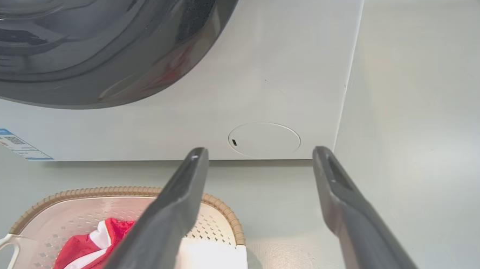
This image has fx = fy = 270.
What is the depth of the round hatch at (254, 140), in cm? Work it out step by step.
Physical size ≈ 11.8 cm
Edges: (228, 140), (300, 140)
Size in pixels = 300 - 228 = 72 px
Depth = focal length * physical size / size in pixels = 270 * 11.8 / 72 = 44.2 cm
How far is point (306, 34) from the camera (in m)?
0.277
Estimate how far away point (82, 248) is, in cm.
37.4
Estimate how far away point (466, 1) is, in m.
0.751
